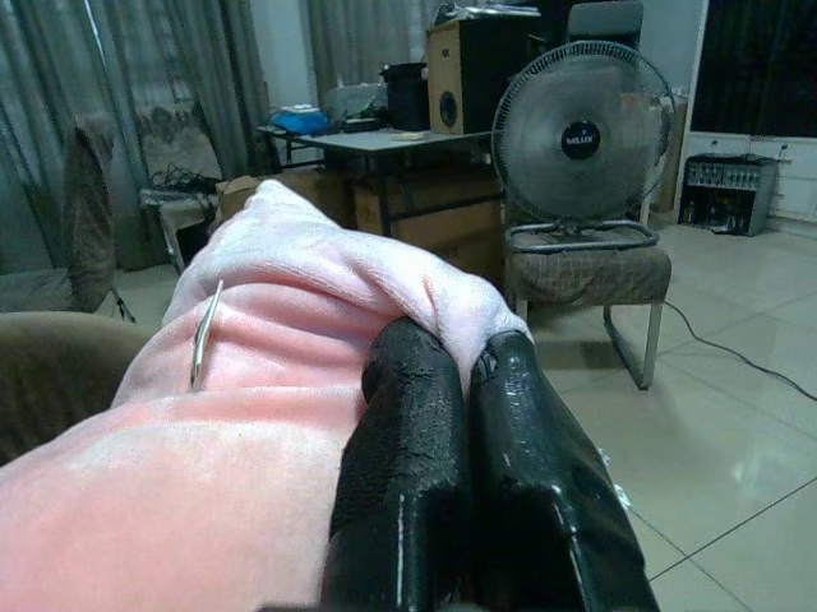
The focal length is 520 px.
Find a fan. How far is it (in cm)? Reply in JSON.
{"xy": [584, 134], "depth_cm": 129.9}
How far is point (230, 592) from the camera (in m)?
0.071
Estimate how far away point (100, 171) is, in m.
1.302
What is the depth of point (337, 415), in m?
0.094
